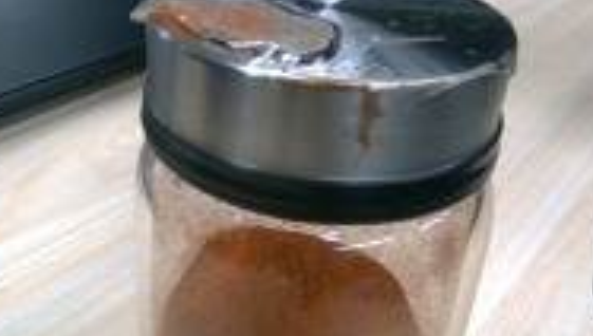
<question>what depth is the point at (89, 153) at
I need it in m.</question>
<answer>0.270 metres</answer>
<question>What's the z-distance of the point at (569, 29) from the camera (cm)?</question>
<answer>44.0 centimetres</answer>
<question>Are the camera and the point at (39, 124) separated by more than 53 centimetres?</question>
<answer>No</answer>
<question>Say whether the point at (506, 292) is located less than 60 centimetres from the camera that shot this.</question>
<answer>Yes</answer>
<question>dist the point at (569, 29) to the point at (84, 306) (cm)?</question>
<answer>35.5 centimetres</answer>
